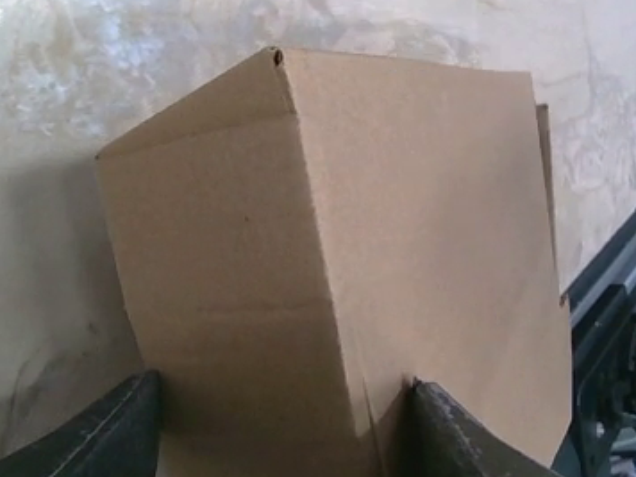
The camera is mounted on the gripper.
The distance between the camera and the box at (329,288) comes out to 120 millimetres.
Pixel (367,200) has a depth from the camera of 134 millimetres.
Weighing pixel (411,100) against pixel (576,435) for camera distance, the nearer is pixel (411,100).
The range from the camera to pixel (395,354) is 138 millimetres.
